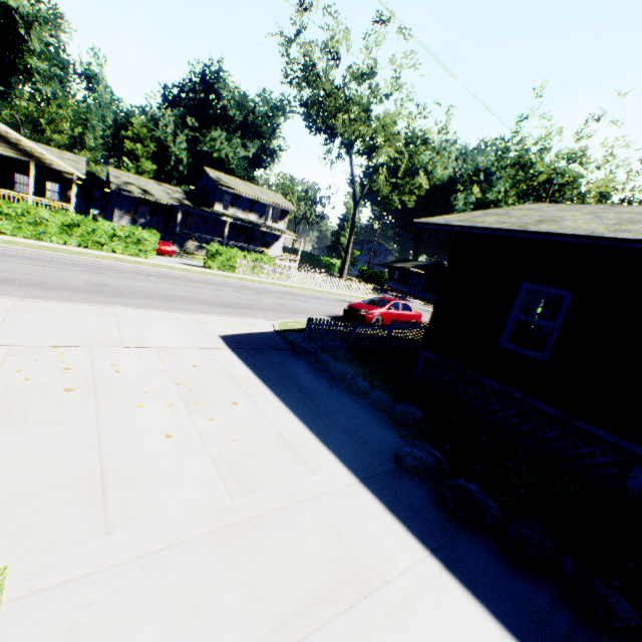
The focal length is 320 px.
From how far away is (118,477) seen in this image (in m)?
3.76

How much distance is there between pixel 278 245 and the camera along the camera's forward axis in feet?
149

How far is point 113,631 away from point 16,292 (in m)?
10.1

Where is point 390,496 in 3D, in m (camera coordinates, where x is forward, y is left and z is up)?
(4.59, -1.00, -2.50)

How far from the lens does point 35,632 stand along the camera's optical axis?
2.29 m

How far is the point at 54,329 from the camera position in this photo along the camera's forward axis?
7207mm

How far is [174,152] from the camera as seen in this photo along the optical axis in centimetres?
4903

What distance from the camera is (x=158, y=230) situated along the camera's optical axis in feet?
119

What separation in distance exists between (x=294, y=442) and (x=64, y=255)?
17.0 m

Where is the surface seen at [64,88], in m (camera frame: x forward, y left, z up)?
(79.62, 63.58, 57.60)

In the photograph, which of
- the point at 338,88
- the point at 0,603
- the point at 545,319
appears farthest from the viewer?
the point at 338,88

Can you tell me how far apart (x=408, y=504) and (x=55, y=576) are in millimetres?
3929

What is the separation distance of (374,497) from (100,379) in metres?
5.04

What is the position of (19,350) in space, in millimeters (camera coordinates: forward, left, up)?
(6023, 5656, -555)

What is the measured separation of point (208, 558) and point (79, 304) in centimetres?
896

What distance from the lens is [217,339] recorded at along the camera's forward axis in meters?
9.22

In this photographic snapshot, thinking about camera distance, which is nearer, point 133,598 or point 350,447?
point 133,598

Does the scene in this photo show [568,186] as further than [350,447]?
Yes

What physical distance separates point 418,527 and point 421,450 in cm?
133

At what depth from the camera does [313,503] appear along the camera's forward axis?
411 centimetres

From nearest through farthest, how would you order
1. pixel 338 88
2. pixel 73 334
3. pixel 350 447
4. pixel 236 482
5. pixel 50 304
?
pixel 236 482 → pixel 350 447 → pixel 73 334 → pixel 50 304 → pixel 338 88

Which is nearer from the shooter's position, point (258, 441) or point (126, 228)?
point (258, 441)

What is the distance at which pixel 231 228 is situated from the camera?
40.9 metres
